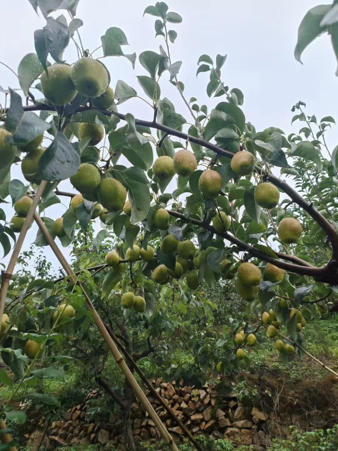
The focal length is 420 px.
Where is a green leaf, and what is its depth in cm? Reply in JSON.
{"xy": [310, 28], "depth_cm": 56.1}
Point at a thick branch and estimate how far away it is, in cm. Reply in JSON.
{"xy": [256, 251], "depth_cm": 116.6}
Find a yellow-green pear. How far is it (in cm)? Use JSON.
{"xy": [58, 84], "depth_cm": 81.5}
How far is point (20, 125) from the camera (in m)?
0.625
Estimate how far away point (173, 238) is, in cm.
125.2
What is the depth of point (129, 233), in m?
1.239
